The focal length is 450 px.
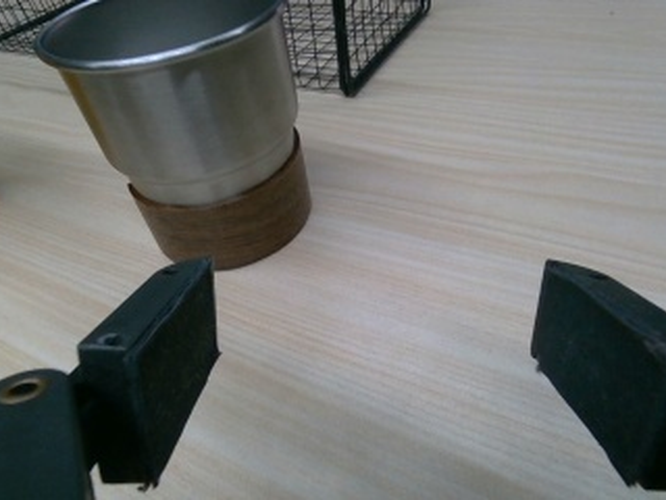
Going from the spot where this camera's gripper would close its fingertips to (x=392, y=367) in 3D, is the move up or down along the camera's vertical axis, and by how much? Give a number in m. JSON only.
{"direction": "down", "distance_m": 0.028}

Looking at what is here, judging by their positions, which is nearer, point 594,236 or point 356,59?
point 594,236

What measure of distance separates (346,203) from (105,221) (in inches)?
4.35

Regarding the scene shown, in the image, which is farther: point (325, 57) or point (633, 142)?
point (325, 57)

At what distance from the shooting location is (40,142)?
265 millimetres

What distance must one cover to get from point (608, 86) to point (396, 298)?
0.181 m

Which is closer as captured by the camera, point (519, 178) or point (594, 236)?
point (594, 236)

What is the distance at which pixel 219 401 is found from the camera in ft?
0.451

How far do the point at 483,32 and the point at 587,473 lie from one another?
0.931ft

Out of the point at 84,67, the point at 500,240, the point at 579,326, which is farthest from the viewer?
the point at 500,240

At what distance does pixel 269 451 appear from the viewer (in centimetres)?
12.5

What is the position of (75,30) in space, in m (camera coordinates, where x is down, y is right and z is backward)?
(-0.071, -0.083, -0.144)

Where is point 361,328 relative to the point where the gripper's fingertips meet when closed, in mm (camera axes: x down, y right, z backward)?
(17, 1, -38)

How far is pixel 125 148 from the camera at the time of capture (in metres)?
0.136

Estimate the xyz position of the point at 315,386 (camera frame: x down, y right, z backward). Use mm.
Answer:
(42, -5, -138)

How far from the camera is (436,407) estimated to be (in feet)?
0.423

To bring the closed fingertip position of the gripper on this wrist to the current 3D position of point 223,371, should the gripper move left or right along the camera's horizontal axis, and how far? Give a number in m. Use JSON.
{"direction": "left", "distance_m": 0.043}

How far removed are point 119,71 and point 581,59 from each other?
25.7 cm

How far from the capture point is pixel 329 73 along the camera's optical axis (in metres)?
0.284

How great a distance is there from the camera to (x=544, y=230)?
0.172 meters

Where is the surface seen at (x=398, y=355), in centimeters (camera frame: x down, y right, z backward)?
(3.3, 2.1, -14.2)

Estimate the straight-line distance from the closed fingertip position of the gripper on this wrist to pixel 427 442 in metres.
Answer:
0.048

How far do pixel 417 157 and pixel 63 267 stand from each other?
16.3 cm

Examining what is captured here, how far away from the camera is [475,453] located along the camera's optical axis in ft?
0.391

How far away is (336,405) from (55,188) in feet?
0.618

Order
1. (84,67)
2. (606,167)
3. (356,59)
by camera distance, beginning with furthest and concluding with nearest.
(356,59)
(606,167)
(84,67)

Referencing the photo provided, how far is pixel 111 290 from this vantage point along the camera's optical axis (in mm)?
175
